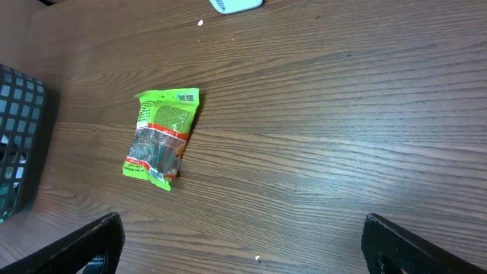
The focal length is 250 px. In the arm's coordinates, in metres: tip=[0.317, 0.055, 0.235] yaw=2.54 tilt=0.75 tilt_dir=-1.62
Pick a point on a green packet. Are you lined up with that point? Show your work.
Green packet: at (168, 106)
Going straight down, the gripper lands at: (326, 197)
Gap right in the picture ~ -0.248 m
Gap up in the picture ~ 0.146 m
Picture right, in the arm's axes = (cos(yaw), sin(yaw)) = (cos(2.54), sin(2.54)) = (-0.824, 0.566)
Picture up, in the arm's axes = (-sin(yaw), cos(yaw)) = (-0.566, -0.824)
Move = gap right * picture right + gap up * picture up = -0.248 * (-0.824, 0.566) + 0.146 * (-0.566, -0.824) = (0.122, -0.261) m
Goal = tip + move = (0.317, 0.055) + (0.122, -0.261) = (0.439, -0.206) m
Length of the move = sqrt(0.122**2 + (-0.261)**2) = 0.288 m
Lined up (within 0.02 m)? 0.288 >= 0.02, so no
